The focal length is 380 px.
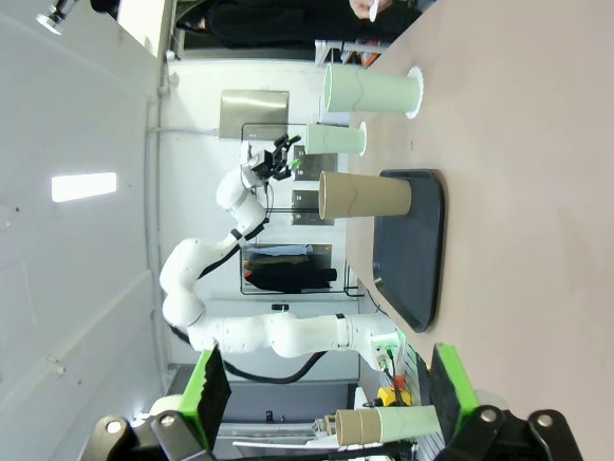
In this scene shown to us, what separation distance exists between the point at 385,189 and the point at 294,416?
5152 millimetres

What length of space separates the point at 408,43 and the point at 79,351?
9.494ft

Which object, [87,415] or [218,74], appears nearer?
[87,415]

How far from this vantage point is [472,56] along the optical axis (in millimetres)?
429

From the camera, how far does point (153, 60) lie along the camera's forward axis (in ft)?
12.750

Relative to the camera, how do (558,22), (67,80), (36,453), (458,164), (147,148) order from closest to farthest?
(558,22), (458,164), (36,453), (67,80), (147,148)

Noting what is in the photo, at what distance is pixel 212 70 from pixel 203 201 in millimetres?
1581

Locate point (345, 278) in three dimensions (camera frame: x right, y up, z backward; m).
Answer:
(0.446, -0.565, -4.471)

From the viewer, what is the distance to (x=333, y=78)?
591mm

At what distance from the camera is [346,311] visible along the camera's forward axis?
177.81 inches

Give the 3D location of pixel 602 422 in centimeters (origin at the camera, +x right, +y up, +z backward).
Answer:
(23.0, -14.7, -20.6)

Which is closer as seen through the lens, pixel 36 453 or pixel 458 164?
pixel 458 164

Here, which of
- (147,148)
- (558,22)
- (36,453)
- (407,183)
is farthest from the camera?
(147,148)

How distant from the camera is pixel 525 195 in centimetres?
34.1

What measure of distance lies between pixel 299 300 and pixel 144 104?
287.1 centimetres

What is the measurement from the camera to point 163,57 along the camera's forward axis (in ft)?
13.346

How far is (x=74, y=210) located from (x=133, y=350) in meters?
1.727

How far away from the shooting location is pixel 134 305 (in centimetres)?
368.1

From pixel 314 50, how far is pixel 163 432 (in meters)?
4.671

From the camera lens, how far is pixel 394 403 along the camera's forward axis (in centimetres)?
99.1

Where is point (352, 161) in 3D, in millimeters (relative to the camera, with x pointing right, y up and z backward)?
(140, 217, -1178)

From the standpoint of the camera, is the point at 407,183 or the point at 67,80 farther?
the point at 67,80

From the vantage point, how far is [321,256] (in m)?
4.442
